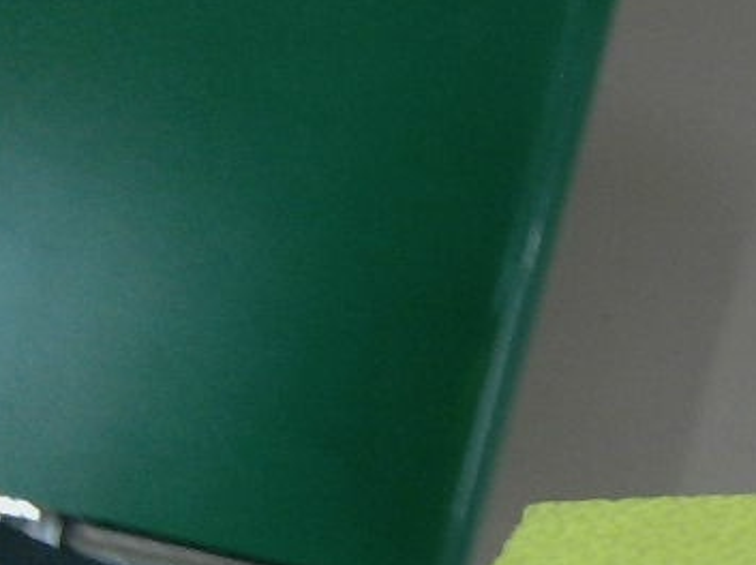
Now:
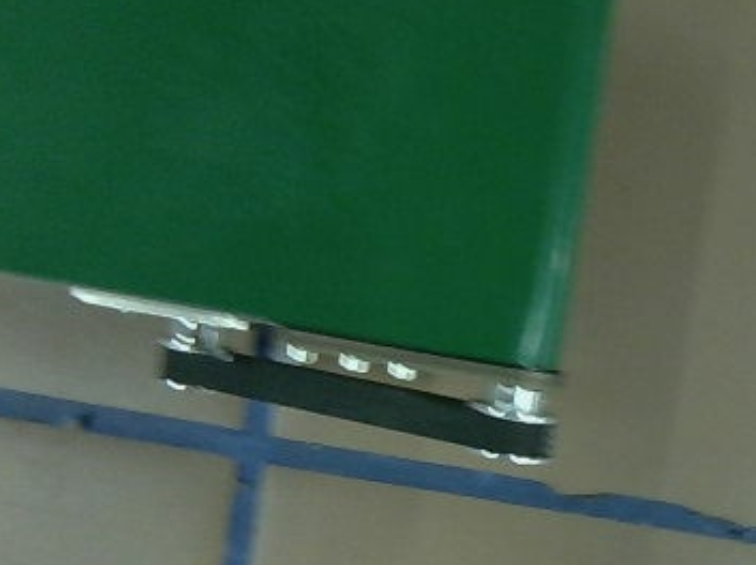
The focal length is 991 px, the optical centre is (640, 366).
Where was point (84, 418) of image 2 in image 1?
out of view
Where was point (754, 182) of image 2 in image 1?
out of view
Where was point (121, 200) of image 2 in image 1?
out of view
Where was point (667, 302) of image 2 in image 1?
[647, 471]
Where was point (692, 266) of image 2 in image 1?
[685, 426]
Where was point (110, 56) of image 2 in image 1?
out of view
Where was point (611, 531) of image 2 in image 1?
out of view
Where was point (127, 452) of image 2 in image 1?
out of view
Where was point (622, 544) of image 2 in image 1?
out of view
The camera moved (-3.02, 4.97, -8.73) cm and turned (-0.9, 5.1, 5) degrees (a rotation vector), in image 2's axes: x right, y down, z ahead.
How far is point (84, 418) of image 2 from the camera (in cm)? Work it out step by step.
Same point in image 1: out of view, so can't triangulate
Depth ≈ 34.5 cm
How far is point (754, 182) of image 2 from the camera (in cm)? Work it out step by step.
Same point in image 1: out of view, so can't triangulate
Depth ≈ 36.6 cm
